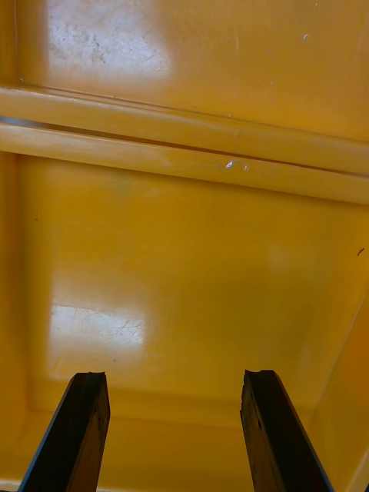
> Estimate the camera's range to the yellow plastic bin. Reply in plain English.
From the viewpoint of this photo, the yellow plastic bin is 23.4cm away.
